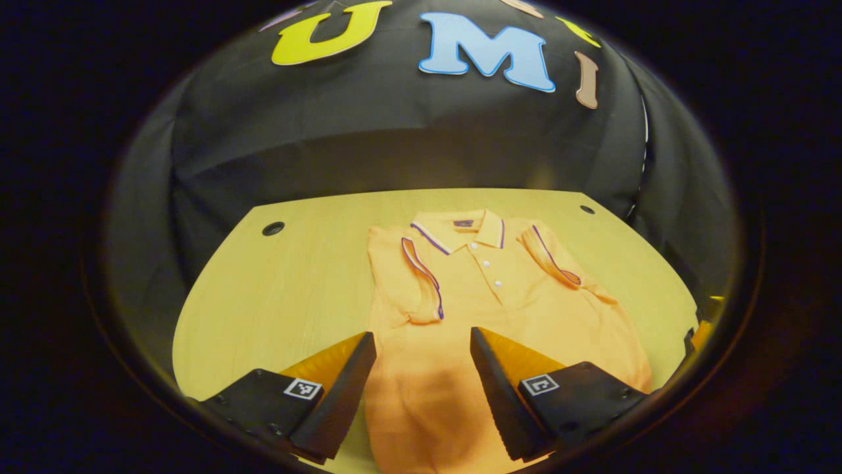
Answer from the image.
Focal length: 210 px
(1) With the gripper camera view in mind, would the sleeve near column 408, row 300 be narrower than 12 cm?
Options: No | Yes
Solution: Yes
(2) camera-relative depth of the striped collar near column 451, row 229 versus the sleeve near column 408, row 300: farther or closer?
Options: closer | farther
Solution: farther
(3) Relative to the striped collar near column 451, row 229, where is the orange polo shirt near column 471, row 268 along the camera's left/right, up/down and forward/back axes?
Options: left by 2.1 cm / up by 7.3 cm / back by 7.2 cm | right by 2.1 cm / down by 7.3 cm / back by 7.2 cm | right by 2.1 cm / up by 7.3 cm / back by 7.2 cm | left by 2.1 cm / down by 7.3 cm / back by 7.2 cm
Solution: right by 2.1 cm / down by 7.3 cm / back by 7.2 cm
